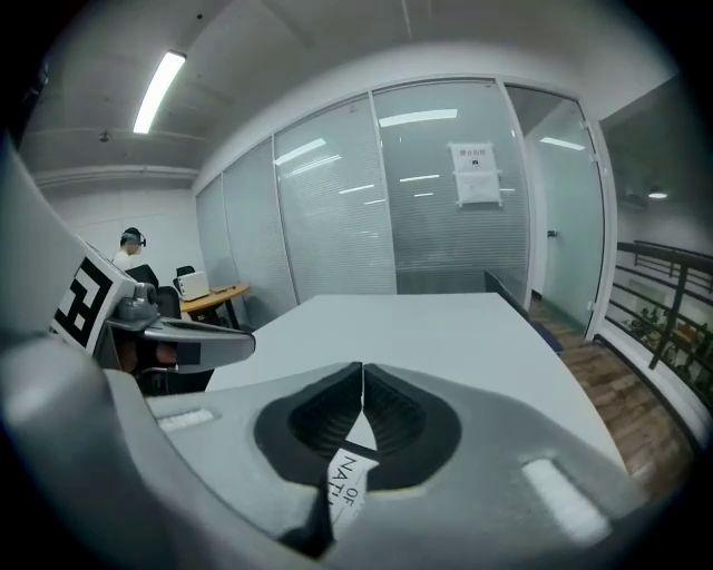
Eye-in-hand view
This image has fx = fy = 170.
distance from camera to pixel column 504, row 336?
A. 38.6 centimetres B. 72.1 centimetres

A

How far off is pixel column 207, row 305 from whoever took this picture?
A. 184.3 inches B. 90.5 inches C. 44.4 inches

C

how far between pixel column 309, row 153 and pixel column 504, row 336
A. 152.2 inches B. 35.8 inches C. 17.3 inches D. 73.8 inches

D

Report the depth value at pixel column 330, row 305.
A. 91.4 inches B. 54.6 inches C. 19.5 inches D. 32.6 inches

D

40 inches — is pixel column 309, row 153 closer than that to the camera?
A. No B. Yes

A

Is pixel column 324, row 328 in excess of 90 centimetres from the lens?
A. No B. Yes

A

